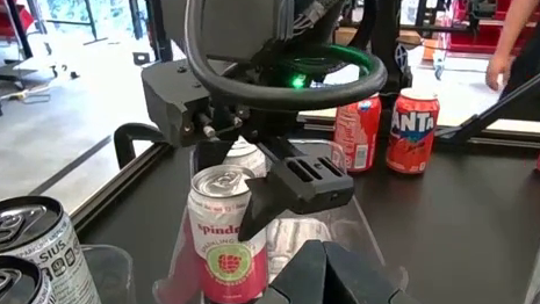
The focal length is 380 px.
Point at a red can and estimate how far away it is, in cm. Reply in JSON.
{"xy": [417, 103], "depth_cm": 54.0}
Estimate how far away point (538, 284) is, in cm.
37.2
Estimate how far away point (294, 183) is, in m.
0.228
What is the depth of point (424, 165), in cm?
59.2
